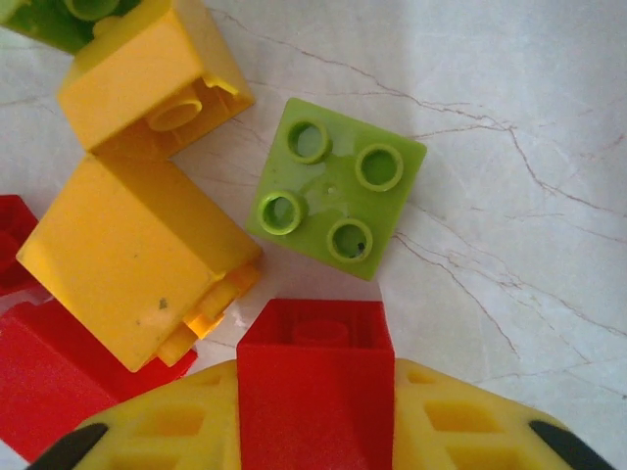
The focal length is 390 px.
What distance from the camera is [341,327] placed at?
0.09m

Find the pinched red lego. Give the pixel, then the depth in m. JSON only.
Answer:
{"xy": [313, 376], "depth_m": 0.072}

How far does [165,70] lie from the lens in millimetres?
73

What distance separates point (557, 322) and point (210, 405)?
86 mm

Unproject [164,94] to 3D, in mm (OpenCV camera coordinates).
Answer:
(-28, -28, 74)

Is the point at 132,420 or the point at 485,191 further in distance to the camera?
the point at 485,191

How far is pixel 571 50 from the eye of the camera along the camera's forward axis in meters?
0.09

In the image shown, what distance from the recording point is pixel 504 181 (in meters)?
0.09

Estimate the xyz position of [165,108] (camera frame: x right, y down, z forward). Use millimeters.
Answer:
(-31, -28, 82)

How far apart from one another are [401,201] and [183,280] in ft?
0.16

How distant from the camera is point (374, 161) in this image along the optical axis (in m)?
0.08

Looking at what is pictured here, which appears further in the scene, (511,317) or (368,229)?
(511,317)

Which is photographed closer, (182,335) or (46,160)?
(182,335)

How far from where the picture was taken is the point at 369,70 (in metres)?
0.10

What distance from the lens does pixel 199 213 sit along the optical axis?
0.10m

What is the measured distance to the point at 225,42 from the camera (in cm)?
10.1
